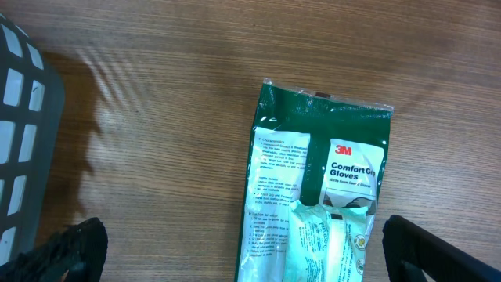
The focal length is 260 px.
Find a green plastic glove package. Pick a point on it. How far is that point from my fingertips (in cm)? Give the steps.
Where the fingertips would meet: pixel (249, 231), depth ~ 9.5 cm
Green plastic glove package: pixel (321, 132), depth ~ 23.5 cm
Forward = object depth - fingertip depth = 23.5 - 9.5 = 14.0 cm
Right of the fingertips ~ 6.5 cm
Down from the fingertips ~ -4.2 cm
Straight-line distance = sqrt(forward**2 + right**2 + down**2) = sqrt(14.0**2 + 6.5**2 + (-4.2)**2) = 16.0 cm
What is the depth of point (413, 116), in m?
0.268
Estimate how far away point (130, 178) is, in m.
0.232
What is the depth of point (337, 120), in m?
0.237
